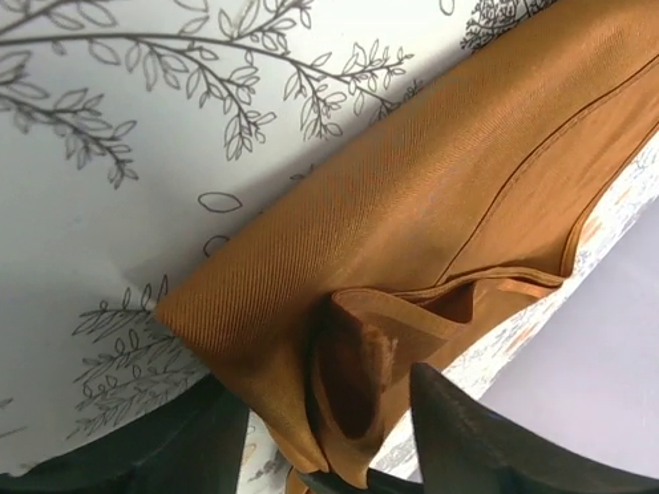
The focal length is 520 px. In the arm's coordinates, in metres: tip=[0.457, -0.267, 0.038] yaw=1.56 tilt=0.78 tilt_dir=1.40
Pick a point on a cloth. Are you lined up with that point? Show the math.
Cloth: at (441, 223)
Spot straight below the gripper: (327, 371)
Offset right in the image ≈ 0.060 m
Offset up in the image ≈ 0.009 m
Image right, in the arm's axes = (cos(yaw), sin(yaw)) = (cos(1.56), sin(1.56)) = (0.011, 1.000)
Image up, in the arm's axes = (-sin(yaw), cos(yaw)) = (-1.000, 0.011)
Move = offset right · image right + offset up · image up = 0.060 · (0.011, 1.000) + 0.009 · (-1.000, 0.011) = (-0.008, 0.060) m
New position = tip + move = (0.457, -0.267) + (-0.008, 0.060) = (0.449, -0.207) m
Length of the move = √((-0.008)² + 0.060²) = 0.061 m
Lined up (within 0.02 m)? 0.061 ≥ 0.02, so no
